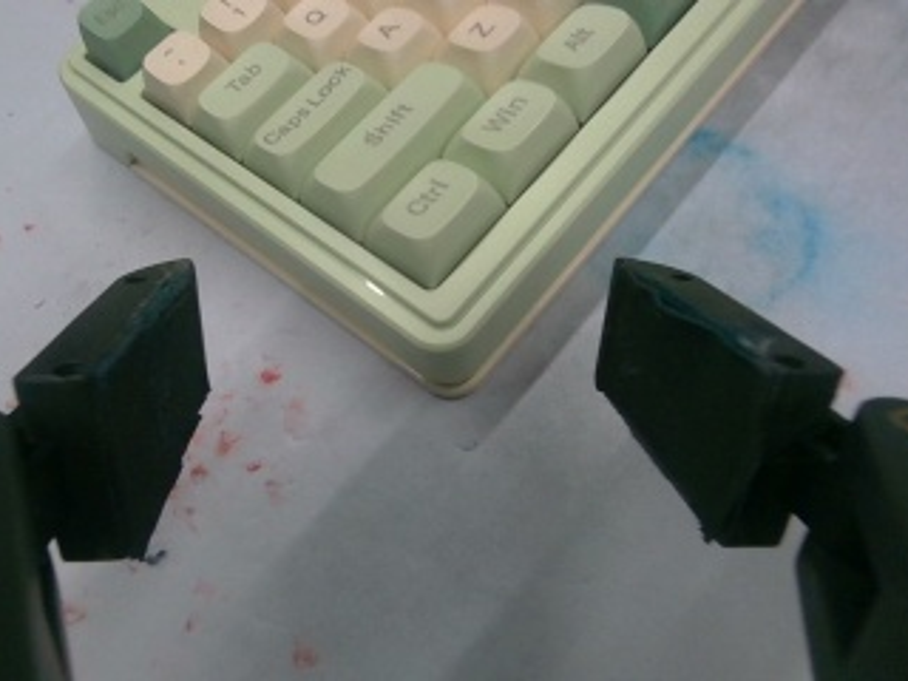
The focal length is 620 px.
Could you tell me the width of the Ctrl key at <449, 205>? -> roughly 2 centimeters
